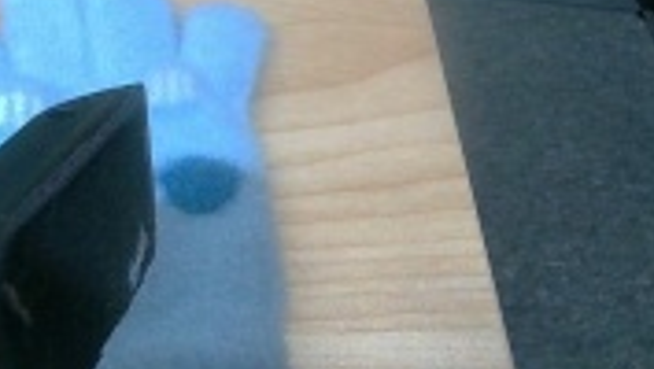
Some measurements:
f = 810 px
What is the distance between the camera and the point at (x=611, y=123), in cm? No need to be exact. 107 centimetres
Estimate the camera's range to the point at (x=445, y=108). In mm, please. 181 millimetres
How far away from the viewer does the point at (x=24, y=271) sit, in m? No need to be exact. 0.07 metres
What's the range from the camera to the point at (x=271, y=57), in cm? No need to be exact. 19 centimetres
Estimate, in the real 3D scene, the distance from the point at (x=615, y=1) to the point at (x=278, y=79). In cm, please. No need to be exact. 124 centimetres
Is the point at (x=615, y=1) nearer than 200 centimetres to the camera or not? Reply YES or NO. YES
